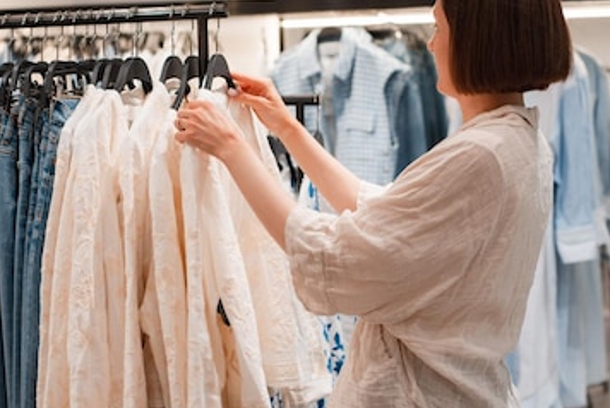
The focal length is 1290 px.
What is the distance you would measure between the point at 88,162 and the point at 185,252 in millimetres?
259

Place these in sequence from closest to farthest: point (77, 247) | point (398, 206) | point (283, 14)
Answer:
point (398, 206) < point (77, 247) < point (283, 14)

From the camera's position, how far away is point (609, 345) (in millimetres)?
4882

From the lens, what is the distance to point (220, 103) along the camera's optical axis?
254 centimetres

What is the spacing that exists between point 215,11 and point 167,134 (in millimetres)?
347

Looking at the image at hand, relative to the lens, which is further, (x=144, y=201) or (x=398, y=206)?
(x=144, y=201)

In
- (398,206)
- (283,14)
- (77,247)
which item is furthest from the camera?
(283,14)

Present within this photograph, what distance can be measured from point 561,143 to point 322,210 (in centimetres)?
173

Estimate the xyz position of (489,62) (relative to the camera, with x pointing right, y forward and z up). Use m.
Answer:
(0.29, 2.09, 0.23)

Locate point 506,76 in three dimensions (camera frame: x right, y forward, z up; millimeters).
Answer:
(321, 2092, 204)

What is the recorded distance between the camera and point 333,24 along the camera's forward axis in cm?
485

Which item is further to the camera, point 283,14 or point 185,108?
point 283,14

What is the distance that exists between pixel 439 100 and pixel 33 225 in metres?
2.48

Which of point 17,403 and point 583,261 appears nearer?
point 17,403

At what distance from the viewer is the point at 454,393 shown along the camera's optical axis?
2.11 metres

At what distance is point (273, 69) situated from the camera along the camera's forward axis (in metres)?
4.80

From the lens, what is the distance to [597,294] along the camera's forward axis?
4.84 metres

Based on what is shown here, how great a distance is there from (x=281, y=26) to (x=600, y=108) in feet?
4.05

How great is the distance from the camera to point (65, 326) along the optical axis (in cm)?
246

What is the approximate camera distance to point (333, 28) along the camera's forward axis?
189 inches

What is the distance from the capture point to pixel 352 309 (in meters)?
2.09

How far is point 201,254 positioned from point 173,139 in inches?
9.1

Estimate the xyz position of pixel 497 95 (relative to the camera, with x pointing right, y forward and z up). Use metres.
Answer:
(0.31, 2.14, 0.18)
